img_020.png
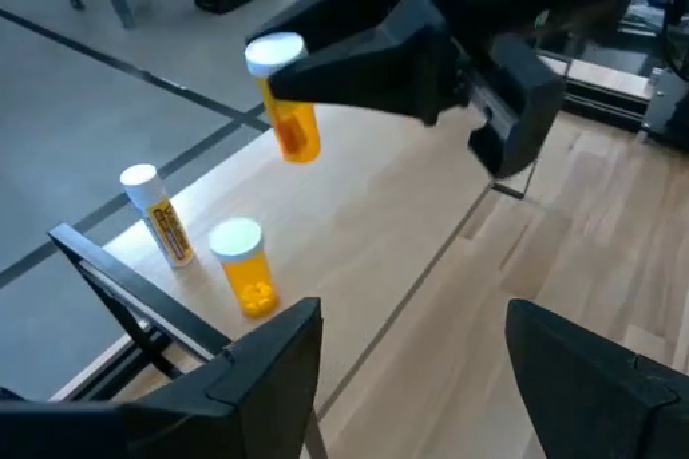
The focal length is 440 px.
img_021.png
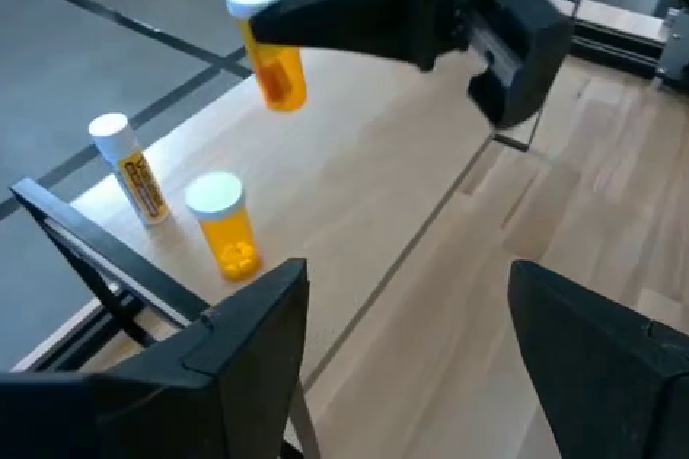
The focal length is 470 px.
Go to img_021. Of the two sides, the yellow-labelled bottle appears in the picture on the left.
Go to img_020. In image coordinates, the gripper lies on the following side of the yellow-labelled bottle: right.
